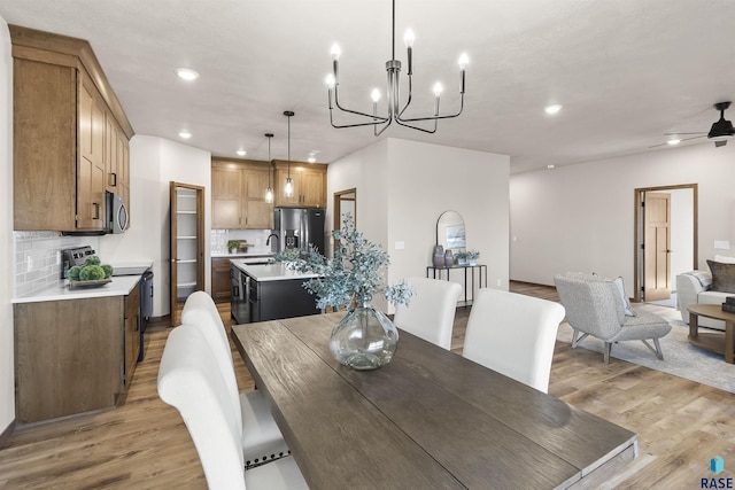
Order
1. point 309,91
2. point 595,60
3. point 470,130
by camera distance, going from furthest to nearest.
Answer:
point 470,130, point 309,91, point 595,60

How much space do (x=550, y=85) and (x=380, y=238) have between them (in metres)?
2.81

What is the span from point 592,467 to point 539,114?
13.3 feet

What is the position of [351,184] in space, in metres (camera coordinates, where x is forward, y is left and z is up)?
(6.00, 0.26, 1.01)

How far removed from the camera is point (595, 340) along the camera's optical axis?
420 centimetres

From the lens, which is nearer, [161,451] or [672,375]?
[161,451]

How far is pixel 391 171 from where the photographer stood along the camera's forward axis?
5.06 m

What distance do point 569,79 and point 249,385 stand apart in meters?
3.79

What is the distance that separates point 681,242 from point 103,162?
31.9 feet

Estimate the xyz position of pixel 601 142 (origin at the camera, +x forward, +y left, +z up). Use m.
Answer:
(5.44, -3.53, 1.54)

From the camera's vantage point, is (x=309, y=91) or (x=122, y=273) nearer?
(x=309, y=91)

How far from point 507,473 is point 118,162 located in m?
4.65

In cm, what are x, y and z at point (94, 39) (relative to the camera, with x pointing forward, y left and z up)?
(247, 187, 141)

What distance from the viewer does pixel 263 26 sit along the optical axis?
232 centimetres

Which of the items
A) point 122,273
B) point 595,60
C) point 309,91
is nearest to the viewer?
point 595,60

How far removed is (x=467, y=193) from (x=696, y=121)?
287cm

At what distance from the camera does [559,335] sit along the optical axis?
442 cm

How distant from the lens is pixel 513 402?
3.91ft

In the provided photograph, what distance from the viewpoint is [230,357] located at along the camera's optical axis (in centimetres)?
172

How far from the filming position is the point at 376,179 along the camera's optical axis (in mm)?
5332

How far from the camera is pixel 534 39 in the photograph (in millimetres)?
2488

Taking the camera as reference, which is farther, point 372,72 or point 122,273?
point 122,273

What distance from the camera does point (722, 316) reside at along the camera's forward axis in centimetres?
340
